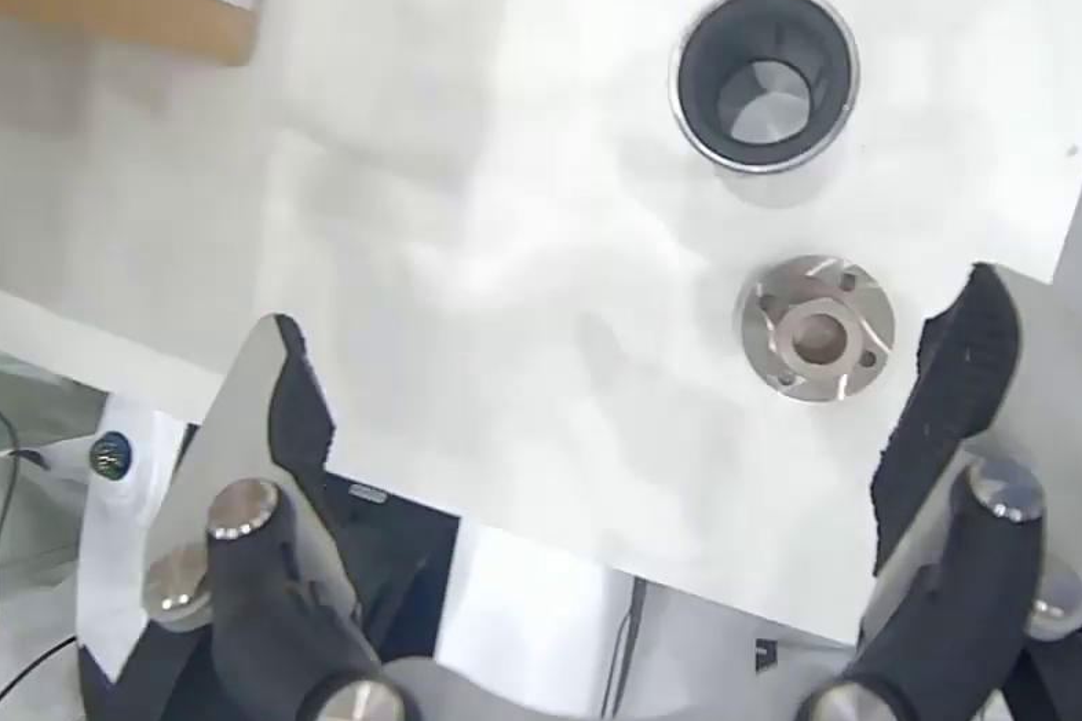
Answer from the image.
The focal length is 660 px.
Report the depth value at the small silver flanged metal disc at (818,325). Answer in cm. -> About 23.8 cm
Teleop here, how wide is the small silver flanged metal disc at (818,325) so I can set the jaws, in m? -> About 0.058 m
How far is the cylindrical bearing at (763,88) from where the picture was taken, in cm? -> About 24.1 cm
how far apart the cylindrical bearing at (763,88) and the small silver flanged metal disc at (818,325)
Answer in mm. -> About 90 mm
